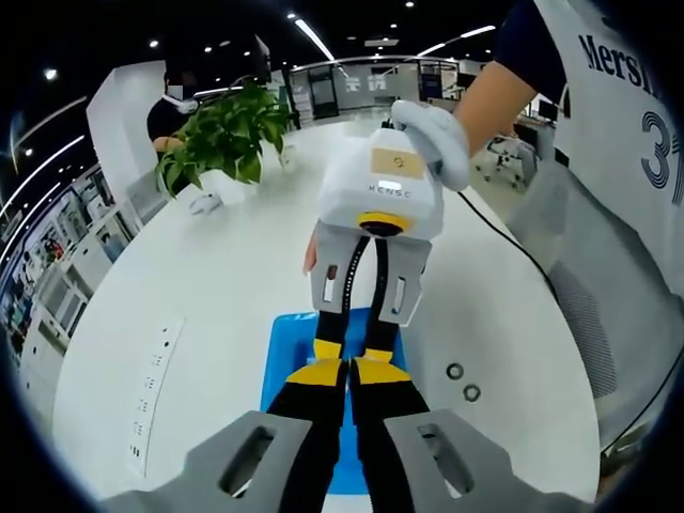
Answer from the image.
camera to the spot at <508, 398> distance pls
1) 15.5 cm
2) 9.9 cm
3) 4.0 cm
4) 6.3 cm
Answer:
1
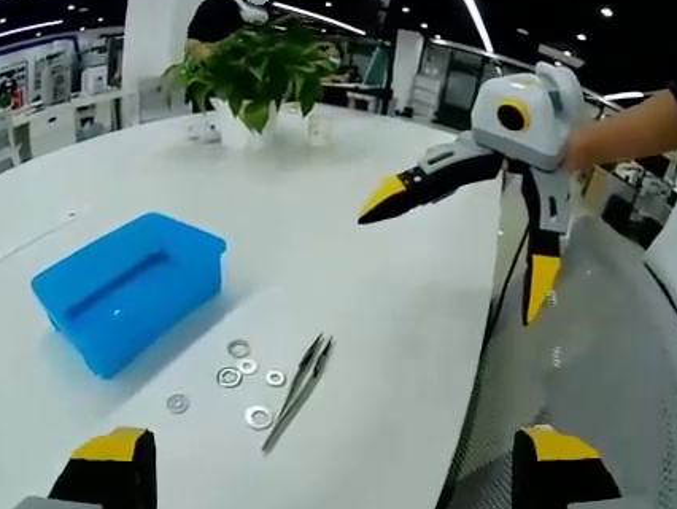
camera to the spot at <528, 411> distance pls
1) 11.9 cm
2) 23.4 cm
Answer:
2
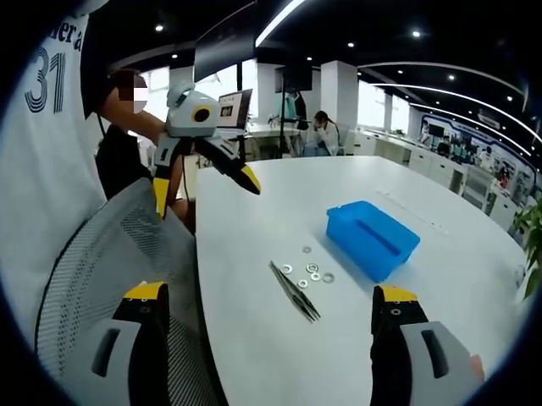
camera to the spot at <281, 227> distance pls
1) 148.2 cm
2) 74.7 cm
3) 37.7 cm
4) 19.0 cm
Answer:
3
